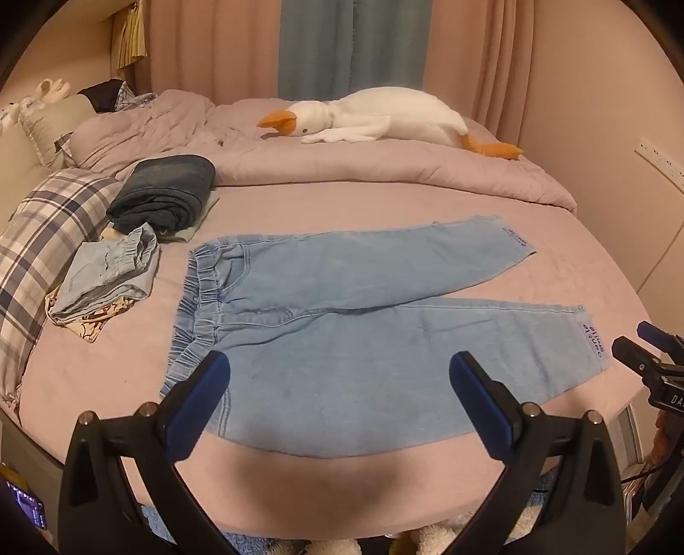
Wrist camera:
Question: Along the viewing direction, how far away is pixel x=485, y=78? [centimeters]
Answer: 97.2 centimeters

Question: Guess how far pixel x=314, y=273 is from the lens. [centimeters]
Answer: 36.3 centimeters

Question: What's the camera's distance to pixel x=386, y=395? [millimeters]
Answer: 253 millimeters

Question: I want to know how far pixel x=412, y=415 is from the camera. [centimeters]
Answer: 23.7 centimeters

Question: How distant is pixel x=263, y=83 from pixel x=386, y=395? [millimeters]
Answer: 1408 millimeters

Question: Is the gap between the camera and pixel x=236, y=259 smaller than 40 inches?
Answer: Yes

